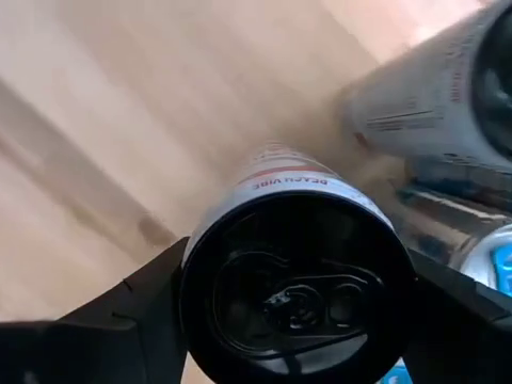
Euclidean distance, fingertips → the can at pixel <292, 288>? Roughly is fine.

roughly 0.03 meters

